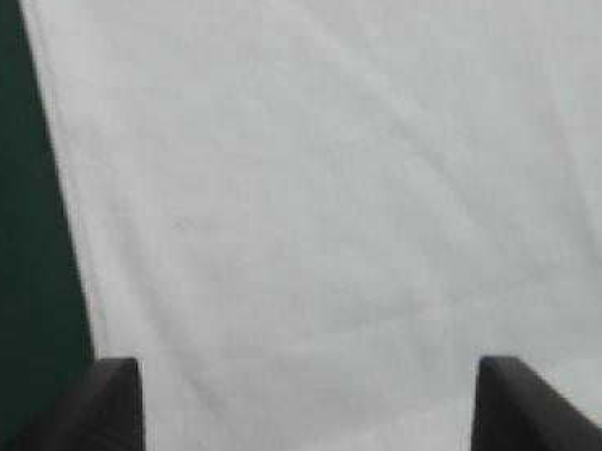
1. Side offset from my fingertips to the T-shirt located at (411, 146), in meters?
right 0.033 meters
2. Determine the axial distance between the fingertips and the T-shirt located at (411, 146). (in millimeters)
145 millimeters
